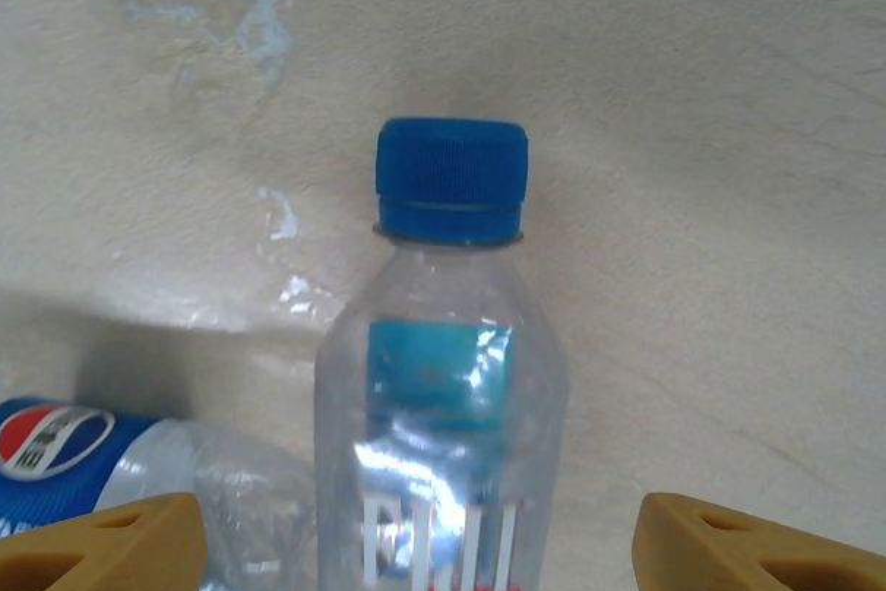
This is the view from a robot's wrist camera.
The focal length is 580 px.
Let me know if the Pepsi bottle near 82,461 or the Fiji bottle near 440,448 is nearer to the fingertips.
the Fiji bottle
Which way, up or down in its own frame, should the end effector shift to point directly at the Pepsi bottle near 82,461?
down
